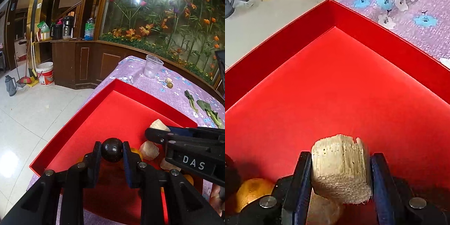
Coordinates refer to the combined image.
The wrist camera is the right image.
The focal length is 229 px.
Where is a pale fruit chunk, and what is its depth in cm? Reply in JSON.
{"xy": [340, 168], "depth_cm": 10.2}
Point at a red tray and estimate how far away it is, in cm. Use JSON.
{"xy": [276, 51], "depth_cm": 18.9}
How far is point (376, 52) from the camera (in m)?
0.194
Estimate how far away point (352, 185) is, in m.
0.105
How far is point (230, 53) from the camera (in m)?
1.482
